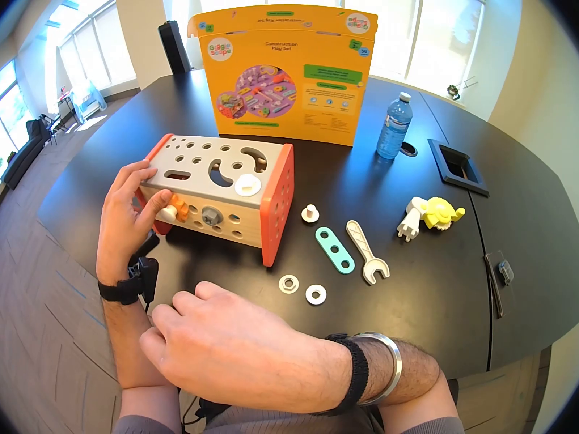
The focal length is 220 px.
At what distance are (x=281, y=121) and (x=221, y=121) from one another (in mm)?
169

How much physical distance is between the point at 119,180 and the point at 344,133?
51.0 centimetres

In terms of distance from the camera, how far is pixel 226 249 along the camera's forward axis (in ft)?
1.34

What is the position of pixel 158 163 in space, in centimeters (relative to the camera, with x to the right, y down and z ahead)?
(-21.7, -9.1, 31.8)

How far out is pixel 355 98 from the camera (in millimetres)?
451

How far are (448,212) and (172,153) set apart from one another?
22.47 inches

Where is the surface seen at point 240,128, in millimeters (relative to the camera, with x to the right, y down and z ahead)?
(-136, -246, 578)

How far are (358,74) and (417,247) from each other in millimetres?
394

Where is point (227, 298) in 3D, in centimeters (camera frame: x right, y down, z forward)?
(-4.6, 6.1, 15.3)

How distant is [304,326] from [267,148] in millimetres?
282

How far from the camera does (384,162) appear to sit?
546 mm

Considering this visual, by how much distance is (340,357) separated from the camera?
0.12 meters

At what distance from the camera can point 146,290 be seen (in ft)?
0.93

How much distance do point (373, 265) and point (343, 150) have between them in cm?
33.4

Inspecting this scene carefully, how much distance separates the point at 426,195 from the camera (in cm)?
49.2

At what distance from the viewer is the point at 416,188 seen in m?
0.51

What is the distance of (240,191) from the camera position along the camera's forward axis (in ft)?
0.91

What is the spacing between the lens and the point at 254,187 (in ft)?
0.91
